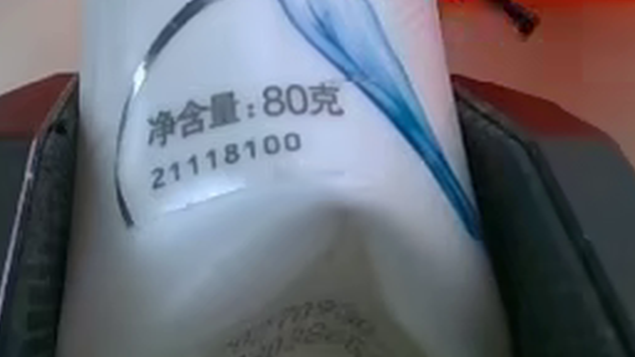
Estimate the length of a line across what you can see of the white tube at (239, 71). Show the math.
Real span: about 3.2 cm
Endpoints: (81, 76), (445, 65)
Span in the image = sqrt((445 - 81)^2 + (76 - 65)^2) = 364 px
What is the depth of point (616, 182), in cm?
6.8
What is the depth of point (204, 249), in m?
0.07
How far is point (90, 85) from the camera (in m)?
0.09
